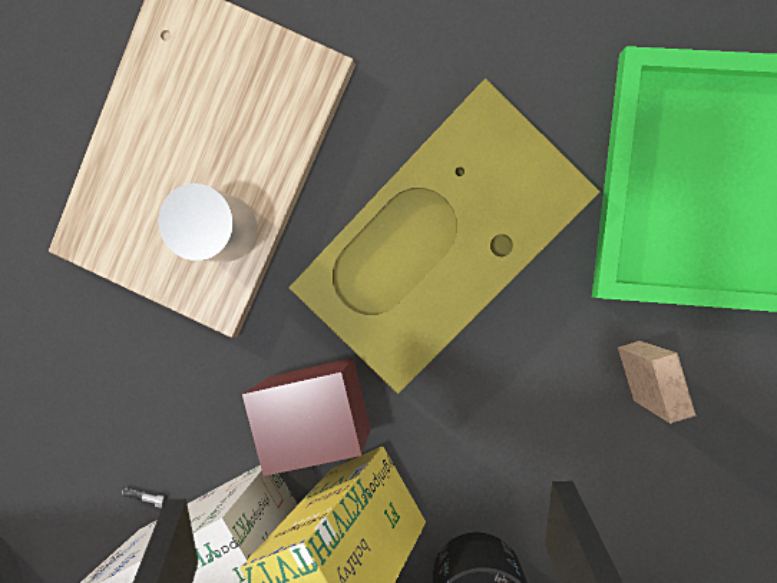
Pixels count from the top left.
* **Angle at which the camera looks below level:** 86°
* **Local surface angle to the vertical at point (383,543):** 17°
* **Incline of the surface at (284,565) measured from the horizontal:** 17°
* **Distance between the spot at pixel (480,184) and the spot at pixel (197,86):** 14.8 cm
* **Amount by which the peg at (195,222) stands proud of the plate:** 4.2 cm
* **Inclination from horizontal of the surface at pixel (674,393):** 0°
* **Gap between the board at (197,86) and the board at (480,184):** 1.7 cm
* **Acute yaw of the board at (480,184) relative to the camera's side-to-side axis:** 46°
